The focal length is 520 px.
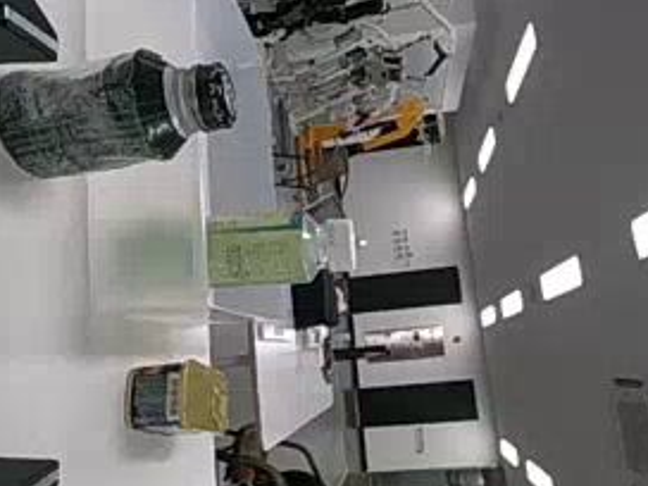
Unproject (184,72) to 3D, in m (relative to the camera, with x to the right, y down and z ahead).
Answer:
(-0.078, -0.095, 0.289)

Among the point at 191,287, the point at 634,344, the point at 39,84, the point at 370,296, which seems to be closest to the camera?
the point at 39,84

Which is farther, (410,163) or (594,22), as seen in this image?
(410,163)

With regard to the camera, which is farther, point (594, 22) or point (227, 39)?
point (594, 22)

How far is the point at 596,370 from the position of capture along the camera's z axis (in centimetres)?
405.6

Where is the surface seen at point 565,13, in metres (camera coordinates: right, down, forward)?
(1.930, -1.840, 4.205)

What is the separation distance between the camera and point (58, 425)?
0.312 meters

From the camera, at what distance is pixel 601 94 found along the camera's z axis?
3.760 m

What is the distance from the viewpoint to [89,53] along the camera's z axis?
400 millimetres

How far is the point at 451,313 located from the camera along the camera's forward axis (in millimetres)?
6481

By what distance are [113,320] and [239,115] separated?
345mm

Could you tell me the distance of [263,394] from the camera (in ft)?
3.877

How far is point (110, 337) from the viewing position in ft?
1.274

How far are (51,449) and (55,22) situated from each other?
0.287 meters

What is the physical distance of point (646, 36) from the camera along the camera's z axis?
317.0 centimetres

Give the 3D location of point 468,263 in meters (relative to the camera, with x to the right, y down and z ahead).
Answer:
(1.820, 0.260, 6.593)

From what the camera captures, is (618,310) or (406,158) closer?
(618,310)

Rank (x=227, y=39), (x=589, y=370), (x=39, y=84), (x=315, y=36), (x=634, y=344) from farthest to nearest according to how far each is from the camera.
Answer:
(x=315, y=36) > (x=589, y=370) > (x=634, y=344) > (x=227, y=39) > (x=39, y=84)

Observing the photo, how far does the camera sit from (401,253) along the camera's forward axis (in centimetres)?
666.3

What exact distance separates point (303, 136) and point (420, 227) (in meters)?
1.980

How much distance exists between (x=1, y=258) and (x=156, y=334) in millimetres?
196

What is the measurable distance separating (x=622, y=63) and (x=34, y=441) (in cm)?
403.5

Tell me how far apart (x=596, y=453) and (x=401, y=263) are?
3.120m
